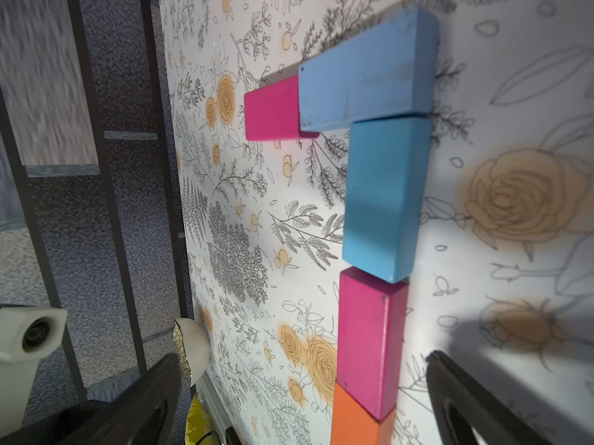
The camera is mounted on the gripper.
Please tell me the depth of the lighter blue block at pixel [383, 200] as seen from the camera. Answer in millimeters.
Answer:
98 mm
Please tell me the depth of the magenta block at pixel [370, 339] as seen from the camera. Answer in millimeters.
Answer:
113 mm
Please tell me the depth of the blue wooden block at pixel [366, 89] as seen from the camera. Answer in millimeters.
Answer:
96 mm
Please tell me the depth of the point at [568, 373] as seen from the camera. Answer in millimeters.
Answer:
72 mm
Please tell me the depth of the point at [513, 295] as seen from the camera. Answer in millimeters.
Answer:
80 mm
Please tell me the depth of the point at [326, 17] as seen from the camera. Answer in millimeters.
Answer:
124 mm
